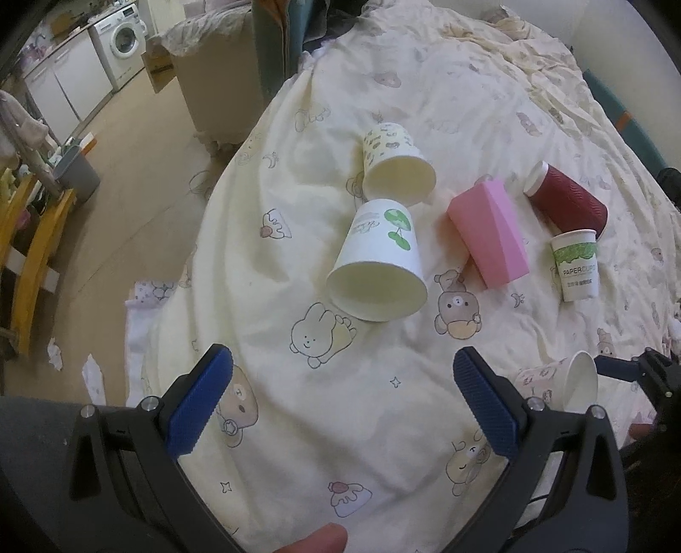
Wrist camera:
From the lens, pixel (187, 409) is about 6.5 cm away.
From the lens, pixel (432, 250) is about 24.4 cm away.
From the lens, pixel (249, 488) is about 11.3 cm away.
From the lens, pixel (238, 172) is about 24.7 cm away.
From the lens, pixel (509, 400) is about 6.5 cm away.
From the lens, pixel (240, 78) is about 52.8 cm away.
